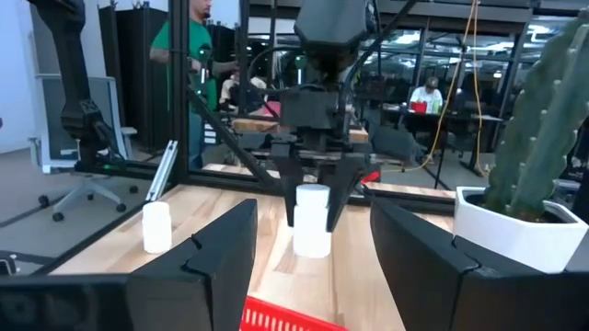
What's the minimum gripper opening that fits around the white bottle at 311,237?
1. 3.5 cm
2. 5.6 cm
1. 3.5 cm
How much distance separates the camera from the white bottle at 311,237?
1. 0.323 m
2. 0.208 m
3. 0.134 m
1. 0.323 m
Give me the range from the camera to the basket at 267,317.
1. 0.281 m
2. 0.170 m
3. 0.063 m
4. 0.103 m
1. 0.281 m
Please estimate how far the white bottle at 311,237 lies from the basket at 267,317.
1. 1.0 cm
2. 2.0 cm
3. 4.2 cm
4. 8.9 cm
4. 8.9 cm
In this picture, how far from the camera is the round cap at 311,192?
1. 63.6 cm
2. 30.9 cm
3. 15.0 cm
2. 30.9 cm
